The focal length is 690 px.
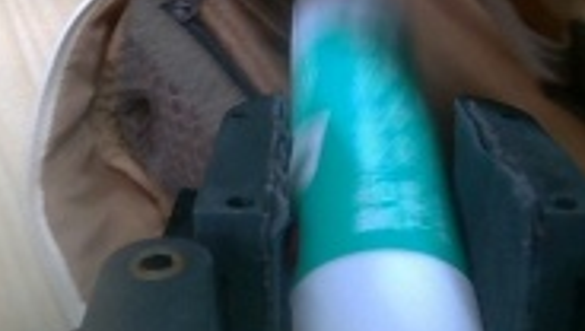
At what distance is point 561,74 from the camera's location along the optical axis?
0.340ft

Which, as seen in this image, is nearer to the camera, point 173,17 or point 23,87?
point 173,17

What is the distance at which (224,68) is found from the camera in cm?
15.4

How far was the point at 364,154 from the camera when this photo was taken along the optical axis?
0.098 m

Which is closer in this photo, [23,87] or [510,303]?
[510,303]

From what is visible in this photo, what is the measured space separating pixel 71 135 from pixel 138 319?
0.412 feet

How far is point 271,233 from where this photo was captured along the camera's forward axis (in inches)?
3.01

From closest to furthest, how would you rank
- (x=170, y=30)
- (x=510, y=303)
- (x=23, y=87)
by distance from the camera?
(x=510, y=303) < (x=170, y=30) < (x=23, y=87)

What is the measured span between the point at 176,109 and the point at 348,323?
0.088 meters

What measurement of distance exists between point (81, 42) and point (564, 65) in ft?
0.402

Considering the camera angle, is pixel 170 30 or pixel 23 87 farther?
pixel 23 87

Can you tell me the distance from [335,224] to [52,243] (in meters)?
0.100

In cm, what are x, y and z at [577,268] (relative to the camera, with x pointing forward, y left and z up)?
(7.4, -3.0, -1.1)

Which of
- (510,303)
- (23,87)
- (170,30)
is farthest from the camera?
(23,87)

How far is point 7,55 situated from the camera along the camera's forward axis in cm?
22.9

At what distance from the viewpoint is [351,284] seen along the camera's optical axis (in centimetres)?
8.5

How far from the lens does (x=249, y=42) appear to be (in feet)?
0.527

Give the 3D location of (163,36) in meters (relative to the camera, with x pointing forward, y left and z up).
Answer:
(0.161, 0.030, 0.030)

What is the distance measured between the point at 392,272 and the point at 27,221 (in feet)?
0.474

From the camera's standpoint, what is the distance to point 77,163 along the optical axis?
0.581 feet

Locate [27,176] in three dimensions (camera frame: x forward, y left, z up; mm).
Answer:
(207, 78, -3)

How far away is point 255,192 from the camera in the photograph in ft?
0.258
